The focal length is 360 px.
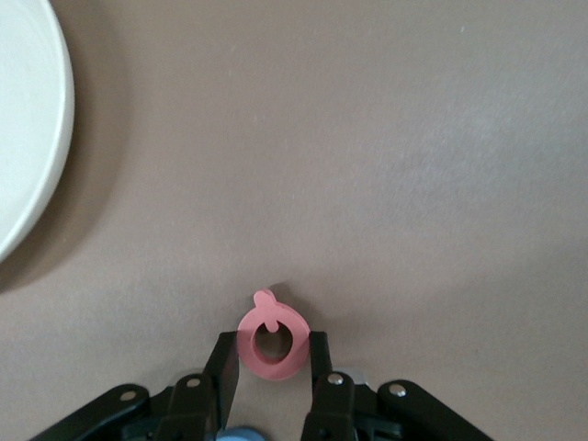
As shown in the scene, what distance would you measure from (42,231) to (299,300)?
0.439ft

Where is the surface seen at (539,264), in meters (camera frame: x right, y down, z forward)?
(0.107, 0.019, 0.155)

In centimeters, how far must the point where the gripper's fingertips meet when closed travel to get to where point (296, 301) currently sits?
2.5

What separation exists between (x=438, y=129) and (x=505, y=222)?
5.2 centimetres

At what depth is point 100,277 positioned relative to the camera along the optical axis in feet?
0.571

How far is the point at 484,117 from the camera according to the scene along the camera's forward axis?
0.529 feet

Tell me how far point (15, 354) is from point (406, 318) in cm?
19.2

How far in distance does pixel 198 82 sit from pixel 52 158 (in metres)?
0.074

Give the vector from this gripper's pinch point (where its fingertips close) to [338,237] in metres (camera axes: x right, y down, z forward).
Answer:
(0.030, -0.053, 0.001)

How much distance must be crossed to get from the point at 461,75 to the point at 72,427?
7.71 inches

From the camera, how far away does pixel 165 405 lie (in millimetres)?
111

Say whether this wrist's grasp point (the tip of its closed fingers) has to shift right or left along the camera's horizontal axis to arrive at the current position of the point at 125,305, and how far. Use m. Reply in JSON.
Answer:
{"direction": "left", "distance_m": 0.073}

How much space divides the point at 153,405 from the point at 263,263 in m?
0.074

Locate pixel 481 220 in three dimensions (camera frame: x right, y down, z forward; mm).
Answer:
(83, 0, 159)

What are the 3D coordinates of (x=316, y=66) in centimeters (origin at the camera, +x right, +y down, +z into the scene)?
(1.0, -7.5, 17.0)

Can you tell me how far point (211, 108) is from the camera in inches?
6.83

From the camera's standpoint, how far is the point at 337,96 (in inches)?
6.62

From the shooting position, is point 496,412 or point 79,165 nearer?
point 496,412

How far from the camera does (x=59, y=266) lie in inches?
6.94

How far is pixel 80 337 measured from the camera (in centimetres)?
17.4

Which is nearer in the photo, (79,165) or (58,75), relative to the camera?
(58,75)

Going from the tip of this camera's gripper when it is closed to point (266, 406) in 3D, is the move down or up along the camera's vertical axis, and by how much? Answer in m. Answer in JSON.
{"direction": "down", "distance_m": 0.026}

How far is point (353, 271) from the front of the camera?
0.535ft

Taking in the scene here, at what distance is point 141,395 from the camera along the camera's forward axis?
0.108 m
